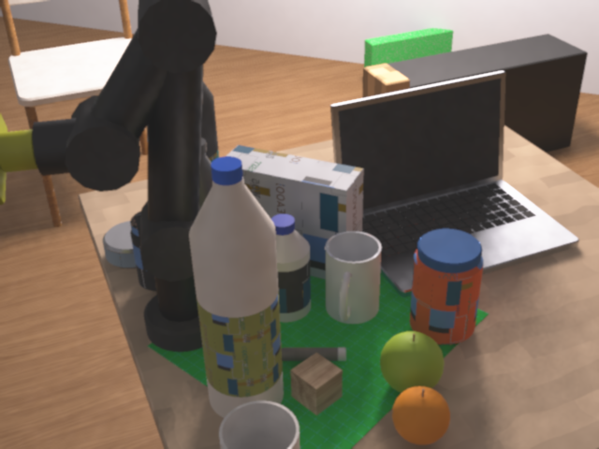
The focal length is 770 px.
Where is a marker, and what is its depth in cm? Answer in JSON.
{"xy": [309, 352], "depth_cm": 94.9}
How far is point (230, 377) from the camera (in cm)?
84.0
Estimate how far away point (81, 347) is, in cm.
204.6
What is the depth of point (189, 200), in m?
0.886
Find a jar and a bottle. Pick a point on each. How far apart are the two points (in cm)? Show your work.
Jar: at (446, 285), depth ≈ 91.8 cm
Bottle: at (237, 293), depth ≈ 77.5 cm
Difference across the image ≈ 23.8 cm
Depth difference = 91.8 − 77.5 = 14.3 cm
Distance = √(difference across the image² + depth difference²) = √(23.8² + 14.3²) = 27.8 cm
